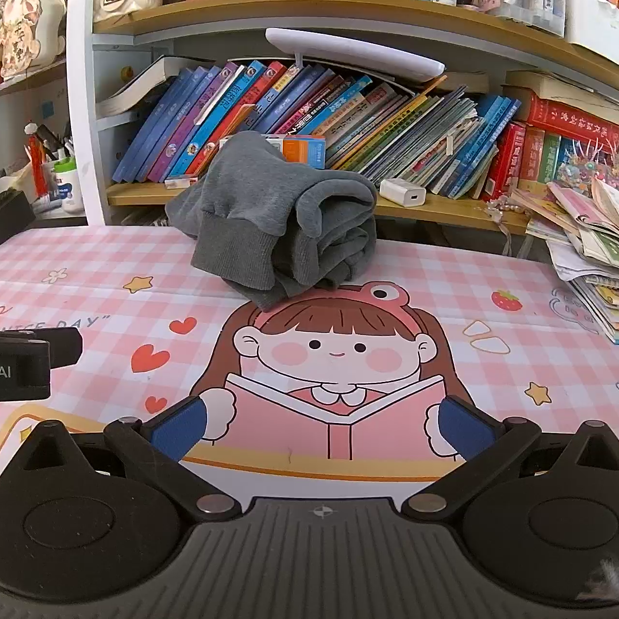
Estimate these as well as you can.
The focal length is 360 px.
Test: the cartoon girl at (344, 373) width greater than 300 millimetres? No
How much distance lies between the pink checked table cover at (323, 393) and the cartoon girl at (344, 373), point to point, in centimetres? I get 2.6 centimetres.
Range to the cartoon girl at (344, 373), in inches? The cartoon girl at (344, 373) sits about 10.6 inches away.
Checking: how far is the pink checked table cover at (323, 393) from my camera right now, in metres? Somewhere near 0.252 metres.
